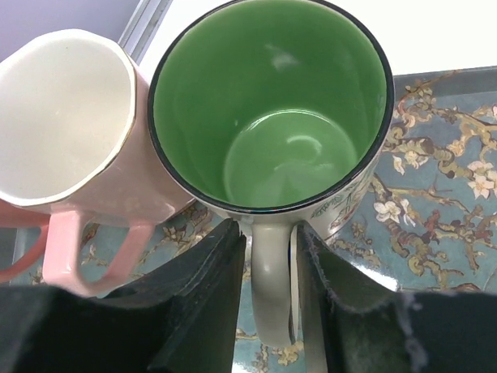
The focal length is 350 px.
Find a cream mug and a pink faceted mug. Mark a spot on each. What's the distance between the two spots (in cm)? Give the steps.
Cream mug: at (271, 101), depth ≈ 20.1 cm
Pink faceted mug: at (61, 153), depth ≈ 19.1 cm
Gap in the image plane ≈ 11.9 cm
Depth gap = 20.1 − 19.1 = 1.0 cm
Distance = √(gap in the image plane² + depth gap²) = √(11.9² + 1.0²) = 11.9 cm
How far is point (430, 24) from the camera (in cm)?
26.4
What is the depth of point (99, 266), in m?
0.25
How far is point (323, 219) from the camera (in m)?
0.15
